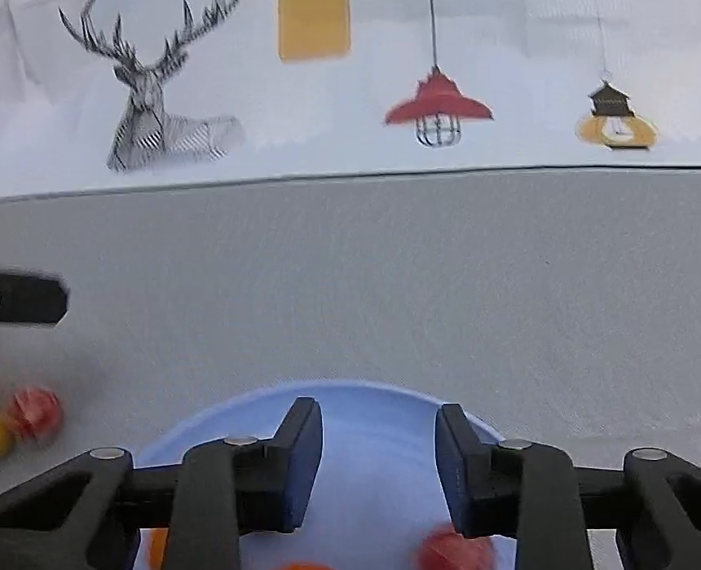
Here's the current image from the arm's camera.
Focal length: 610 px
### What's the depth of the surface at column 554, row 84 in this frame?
44.6 cm

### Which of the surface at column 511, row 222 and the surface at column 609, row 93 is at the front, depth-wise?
the surface at column 511, row 222

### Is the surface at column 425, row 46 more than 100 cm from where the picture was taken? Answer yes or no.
no

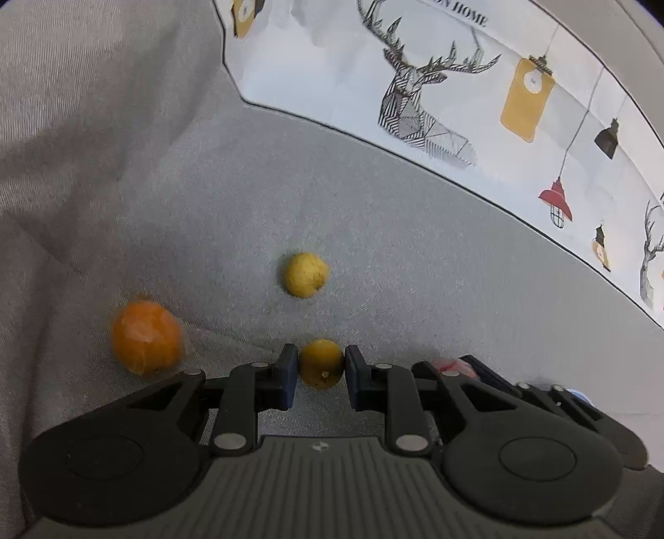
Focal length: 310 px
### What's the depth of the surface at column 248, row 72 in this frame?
25.0 cm

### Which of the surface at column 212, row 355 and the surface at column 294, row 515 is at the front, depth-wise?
the surface at column 294, row 515

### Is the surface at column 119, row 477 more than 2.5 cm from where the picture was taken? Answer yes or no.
yes

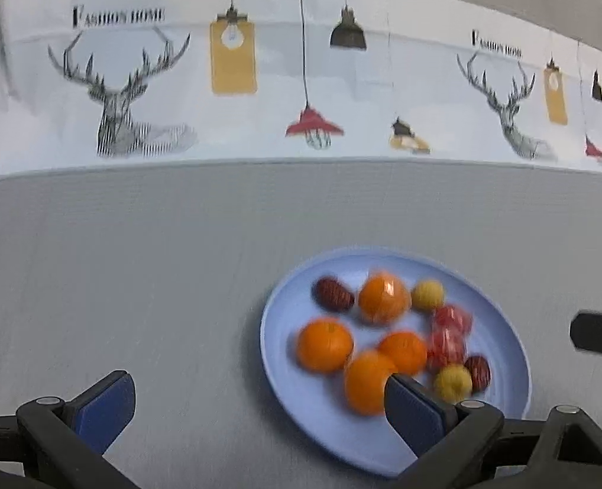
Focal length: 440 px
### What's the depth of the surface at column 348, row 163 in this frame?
53.9 cm

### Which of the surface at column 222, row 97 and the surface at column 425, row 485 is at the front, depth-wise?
the surface at column 425, row 485

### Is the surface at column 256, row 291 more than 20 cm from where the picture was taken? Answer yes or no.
yes

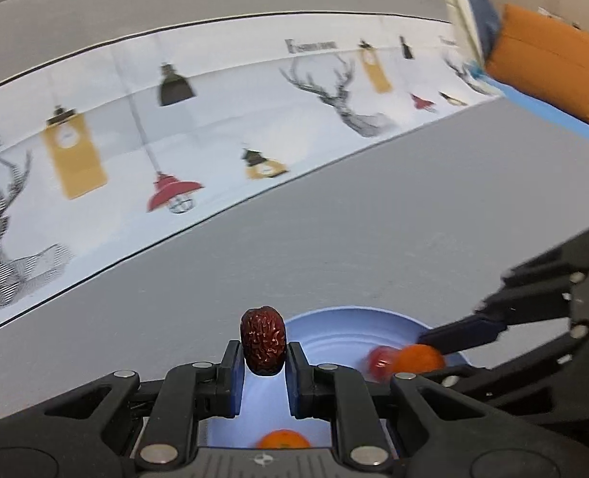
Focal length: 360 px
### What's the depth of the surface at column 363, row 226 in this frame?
42.0 cm

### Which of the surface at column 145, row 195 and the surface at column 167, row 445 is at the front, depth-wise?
the surface at column 167, row 445

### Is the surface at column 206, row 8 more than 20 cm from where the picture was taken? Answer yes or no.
yes

